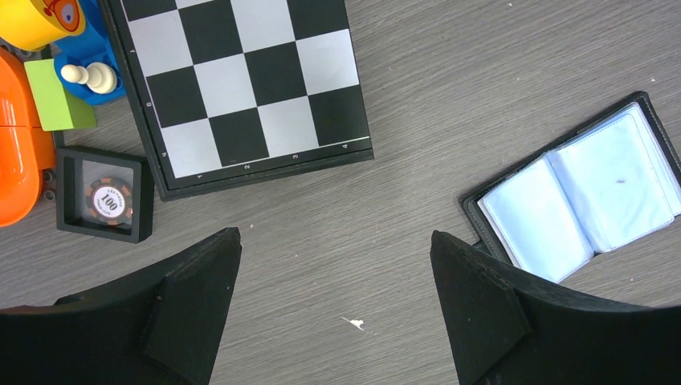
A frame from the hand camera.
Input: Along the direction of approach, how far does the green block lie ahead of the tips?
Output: 5 inches
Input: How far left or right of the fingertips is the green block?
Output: 8 inches to the left
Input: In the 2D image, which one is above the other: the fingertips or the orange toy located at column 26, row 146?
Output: The orange toy located at column 26, row 146
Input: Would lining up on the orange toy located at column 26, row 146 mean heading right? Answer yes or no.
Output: No
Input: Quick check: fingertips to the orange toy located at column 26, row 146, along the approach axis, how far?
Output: 5 inches
